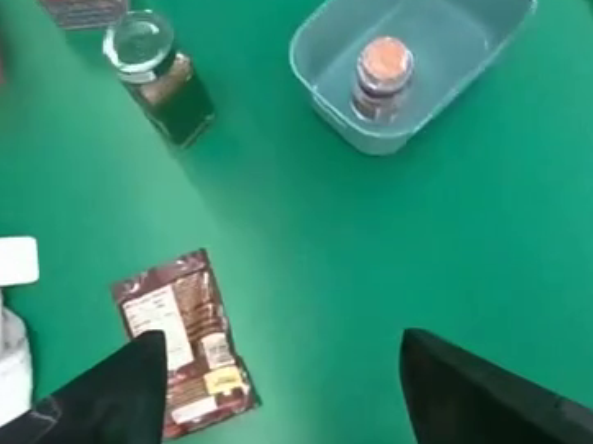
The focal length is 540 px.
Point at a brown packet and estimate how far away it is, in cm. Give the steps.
Position in the image: (167, 300)
Edges: (157, 268), (214, 423)
Apparent size = sqrt((214 - 157)**2 + (423 - 268)**2) = 165 px
Real size ~ 12.4 cm
Depth = focal length * real size / apparent size = 540 * 12.4 / 165 = 40.6 cm
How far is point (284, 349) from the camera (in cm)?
38.3
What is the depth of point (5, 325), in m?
0.411
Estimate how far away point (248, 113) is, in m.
0.422
